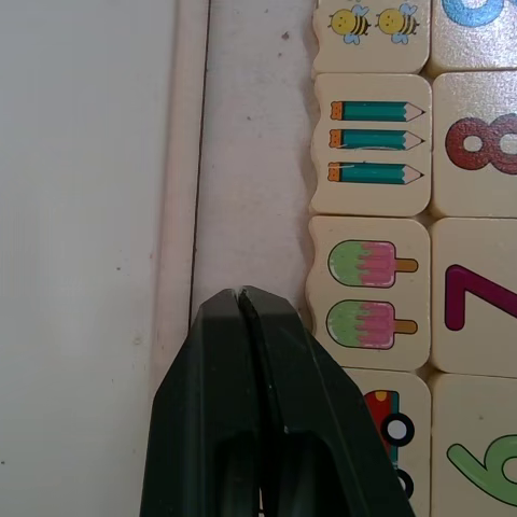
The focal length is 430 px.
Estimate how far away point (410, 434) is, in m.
0.093
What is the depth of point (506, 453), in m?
0.090
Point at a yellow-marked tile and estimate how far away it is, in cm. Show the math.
Pixel: (367, 280)
Edge pixels: (367, 218), (367, 366)
Apparent size = 366 - 218 = 148 px
True size ≈ 3.4 cm
Distance from the camera = focal length × true size / apparent size = 430 × 3.4 / 148 = 9.9 cm
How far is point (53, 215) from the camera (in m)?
0.114
